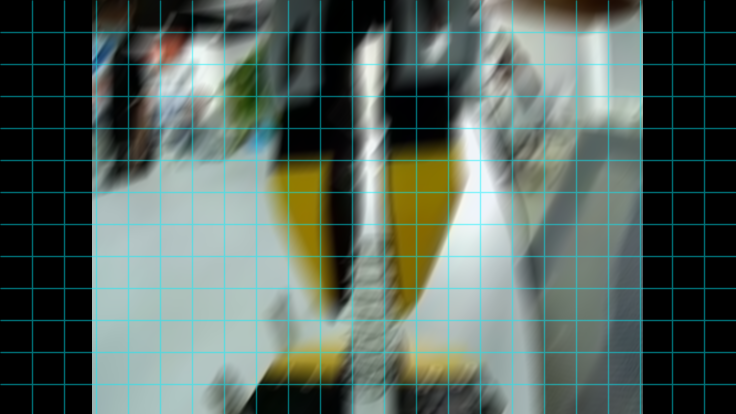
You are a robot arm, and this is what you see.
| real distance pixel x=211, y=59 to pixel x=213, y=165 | 597 cm. |
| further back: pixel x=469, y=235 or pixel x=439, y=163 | Pixel x=469, y=235. |
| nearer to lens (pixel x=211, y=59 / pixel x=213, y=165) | Pixel x=213, y=165. |
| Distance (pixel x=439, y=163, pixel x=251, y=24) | 683 cm. |
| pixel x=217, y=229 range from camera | 51 cm. |
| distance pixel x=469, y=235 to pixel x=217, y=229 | 39 cm. |
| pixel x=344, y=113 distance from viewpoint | 11 cm. |
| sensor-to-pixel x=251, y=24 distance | 551 cm. |
